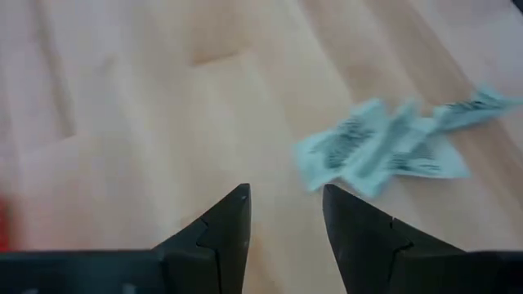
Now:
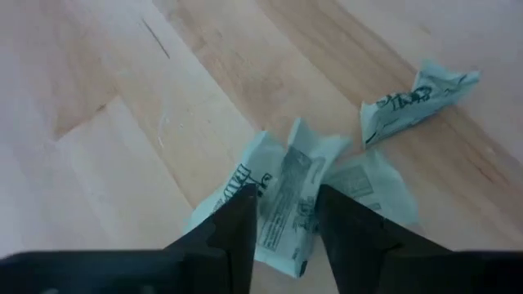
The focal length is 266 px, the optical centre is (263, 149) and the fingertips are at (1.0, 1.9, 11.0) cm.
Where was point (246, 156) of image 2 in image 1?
[360, 111]
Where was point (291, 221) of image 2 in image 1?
[382, 163]
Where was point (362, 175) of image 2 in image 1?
[428, 149]
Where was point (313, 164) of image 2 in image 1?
[410, 132]
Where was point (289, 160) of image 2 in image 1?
[396, 124]
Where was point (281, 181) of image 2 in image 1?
[384, 136]
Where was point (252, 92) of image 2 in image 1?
[354, 72]
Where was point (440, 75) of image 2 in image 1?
[491, 95]
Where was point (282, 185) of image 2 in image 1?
[383, 139]
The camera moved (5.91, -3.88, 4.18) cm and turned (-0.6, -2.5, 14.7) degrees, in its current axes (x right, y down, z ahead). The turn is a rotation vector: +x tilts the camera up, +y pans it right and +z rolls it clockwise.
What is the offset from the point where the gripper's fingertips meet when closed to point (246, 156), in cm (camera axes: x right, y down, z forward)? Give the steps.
Same point in image 1: (360, 111)
Lens distortion: small
With the camera's turn undone = (360, 111) rotated by (0.6, 2.5, -14.7) degrees = (360, 82)
Disparity in x = 360 - 246 = 114 px
Pixels from centre = 360 - 263 = 97 px
Depth = (focal length * move right - pixels from centre * move ahead) / disparity = (266 * 5.91 - 97 * 4.18) / 114 = (1572.06 - 405.46) / 114 = 1166.6 / 114 = 10.2 cm
Right of the camera = (x - centre x) * depth / focal length = (246 - 263) * 10.2 / 266 = -0.7 cm
Down from the camera = (y - centre y) * depth / focal length = (156 - 149) * 10.2 / 266 = 0.3 cm
From the fingertips = (right, down, depth) - fingertips = (-0.7, 0.3, 10.2) - (1.0, 1.9, 11.0) = (-1.7, -1.6, -0.8) cm
Between the fingers? no
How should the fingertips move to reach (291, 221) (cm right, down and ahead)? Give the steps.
Same point in image 1: (382, 163)
Lens distortion: small
With the camera's turn undone = (382, 163) rotated by (0.6, 2.5, -14.7) degrees = (395, 128)
Disparity in x = 395 - 291 = 104 px
Pixels from centre = 395 - 263 = 132 px
Depth = (focal length * move right - pixels from centre * move ahead) / disparity = (266 * 5.91 - 132 * 4.18) / 104 = (1572.06 - 551.76) / 104 = 1020.3 / 104 = 9.8 cm
Right of the camera = (x - centre x) * depth / focal length = (291 - 263) * 9.8 / 266 = 1.0 cm
Down from the camera = (y - centre y) * depth / focal length = (221 - 149) * 9.8 / 266 = 2.7 cm
From the fingertips = (right, down, depth) - fingertips = (1.0, 2.7, 9.8) - (1.0, 1.9, 11.0) = (0.0, 0.8, -1.2) cm
Between the fingers? yes
